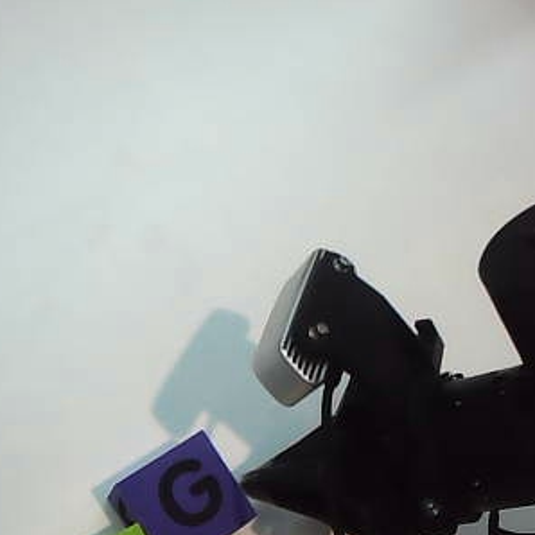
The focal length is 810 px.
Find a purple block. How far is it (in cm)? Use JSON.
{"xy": [185, 498], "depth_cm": 38.8}
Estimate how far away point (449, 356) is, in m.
0.50
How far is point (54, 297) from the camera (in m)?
0.45
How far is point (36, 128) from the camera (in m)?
0.48
